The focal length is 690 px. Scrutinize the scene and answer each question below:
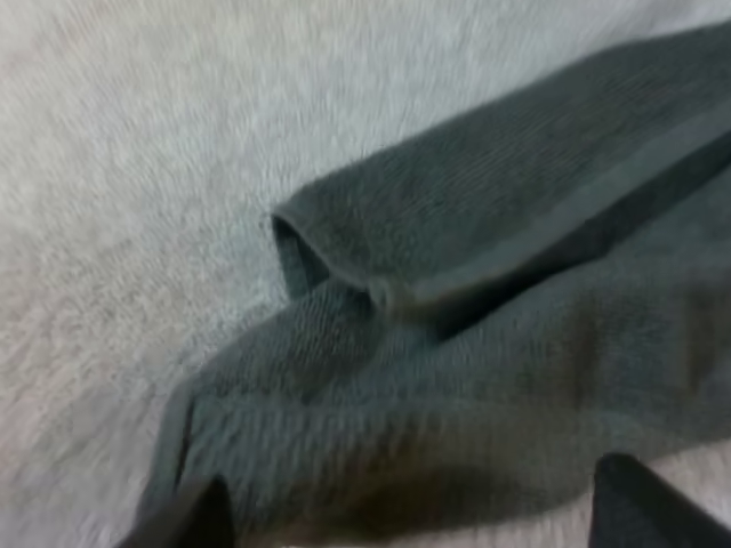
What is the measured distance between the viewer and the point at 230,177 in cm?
24.6

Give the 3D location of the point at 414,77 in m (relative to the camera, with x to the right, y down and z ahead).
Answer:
(0.013, -0.080, 0.265)

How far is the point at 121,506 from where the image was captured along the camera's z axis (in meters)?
0.214

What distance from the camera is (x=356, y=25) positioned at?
0.886ft

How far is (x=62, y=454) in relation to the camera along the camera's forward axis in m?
0.217

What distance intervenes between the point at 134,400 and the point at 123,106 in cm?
10.6

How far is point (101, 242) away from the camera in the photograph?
239 millimetres

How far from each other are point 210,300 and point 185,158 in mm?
53

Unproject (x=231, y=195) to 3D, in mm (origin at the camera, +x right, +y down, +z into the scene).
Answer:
(-52, -32, 244)

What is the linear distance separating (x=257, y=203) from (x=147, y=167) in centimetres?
4.1

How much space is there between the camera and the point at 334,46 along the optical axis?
0.266m

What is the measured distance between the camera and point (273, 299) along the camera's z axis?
23.4 centimetres

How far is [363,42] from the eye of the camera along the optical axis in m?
0.268

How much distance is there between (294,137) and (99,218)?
0.240 feet

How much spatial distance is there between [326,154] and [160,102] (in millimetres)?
63

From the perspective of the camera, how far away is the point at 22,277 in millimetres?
233

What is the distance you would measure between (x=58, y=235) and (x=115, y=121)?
4.6 cm

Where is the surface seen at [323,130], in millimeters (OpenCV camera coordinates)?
(-21, -57, 254)
